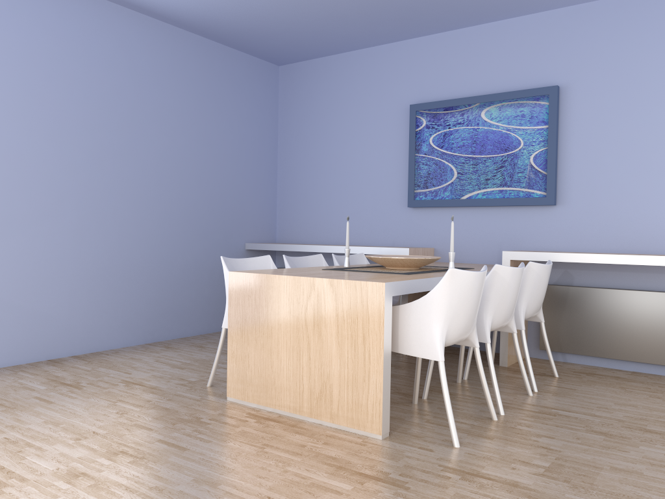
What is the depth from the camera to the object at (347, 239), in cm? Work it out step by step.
Edge pixels: (347, 217), (346, 267)
Physical span parallel to the image plane ≈ 33.7 cm
Span in pixels = √((347 − 346)² + (267 − 217)²) = 50 px
Focal length ≈ 580 px
Depth = focal length × physical span / span in pixels = 580 × 33.7 / 50 = 390.9 cm
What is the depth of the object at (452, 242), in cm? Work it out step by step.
Edge pixels: (451, 217), (451, 268)
Physical span parallel to the image plane ≈ 30.9 cm
Span in pixels = 268 − 217 = 51 px
Depth = focal length × physical span / span in pixels = 580 × 30.9 / 51 = 351.4 cm
